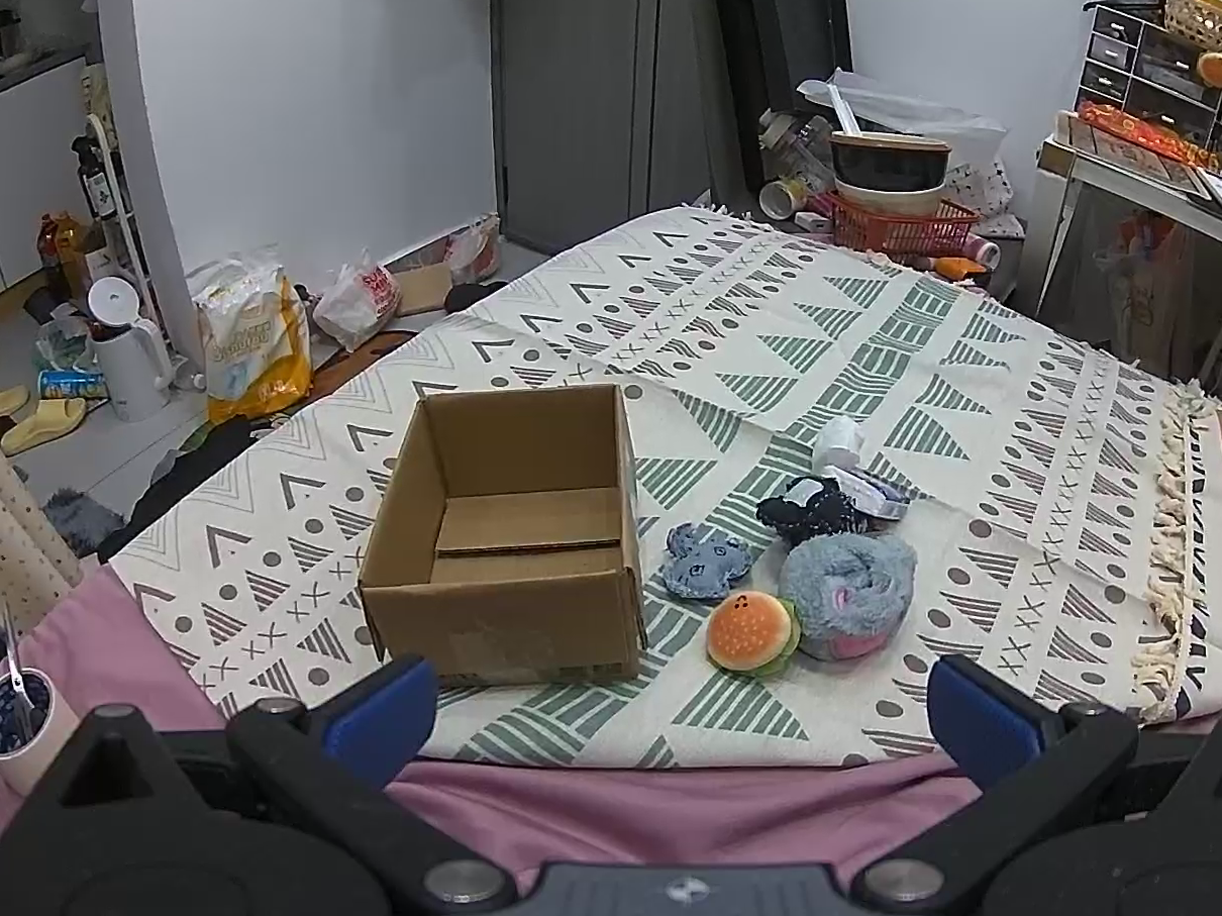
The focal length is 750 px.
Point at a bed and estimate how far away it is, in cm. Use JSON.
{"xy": [996, 413], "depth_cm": 66.2}
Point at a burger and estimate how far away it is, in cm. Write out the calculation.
Pixel: (749, 632)
Opposite edges: (708, 625), (799, 643)
Apparent size = √((799 - 708)² + (643 - 625)²) = 93 px
Actual size ≈ 5.6 cm
Distance = focal length · actual size / apparent size = 750 · 5.6 / 93 = 45.2 cm
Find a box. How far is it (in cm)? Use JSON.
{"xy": [506, 531], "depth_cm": 53.9}
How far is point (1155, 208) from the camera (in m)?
0.676
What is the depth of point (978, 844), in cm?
6.4
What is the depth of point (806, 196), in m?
1.078
